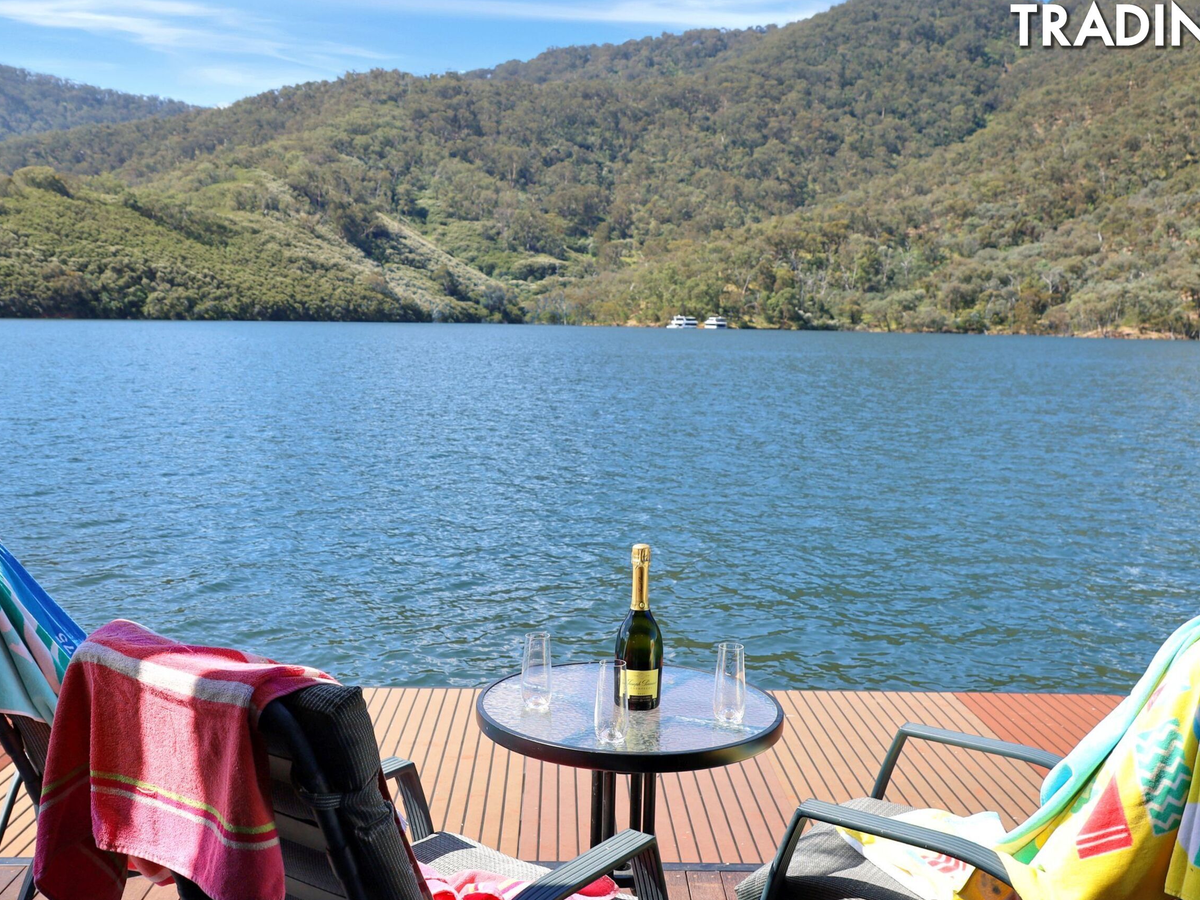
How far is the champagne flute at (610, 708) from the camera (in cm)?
220.7
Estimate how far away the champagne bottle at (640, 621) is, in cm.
220.3
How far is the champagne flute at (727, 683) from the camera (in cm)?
217.6
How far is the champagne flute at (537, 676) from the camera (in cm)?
227.7
